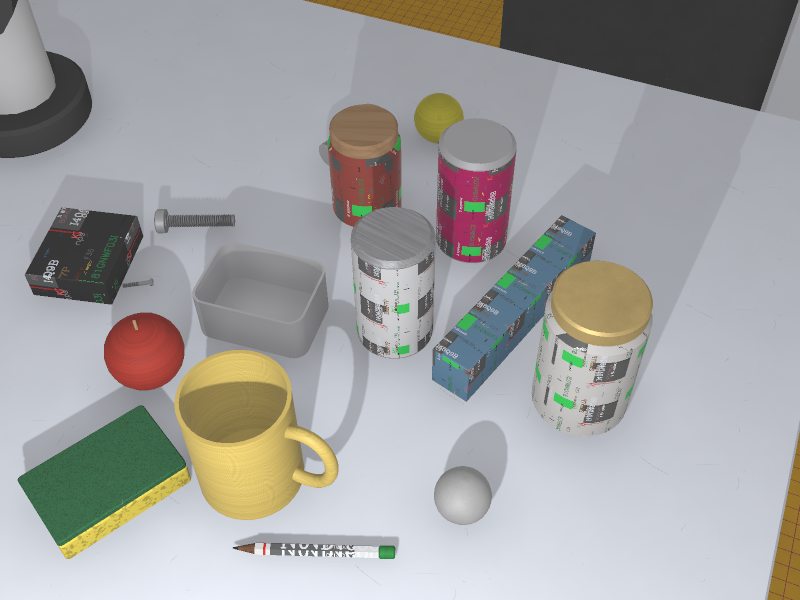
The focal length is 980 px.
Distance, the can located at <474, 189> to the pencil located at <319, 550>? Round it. 32 cm
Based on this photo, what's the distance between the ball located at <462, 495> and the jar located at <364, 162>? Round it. 32 cm
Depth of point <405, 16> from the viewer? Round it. 260 cm
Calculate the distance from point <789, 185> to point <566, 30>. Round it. 143 cm
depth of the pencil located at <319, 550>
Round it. 71 cm
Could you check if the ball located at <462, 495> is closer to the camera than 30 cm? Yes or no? no
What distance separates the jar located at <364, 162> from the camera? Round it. 86 cm
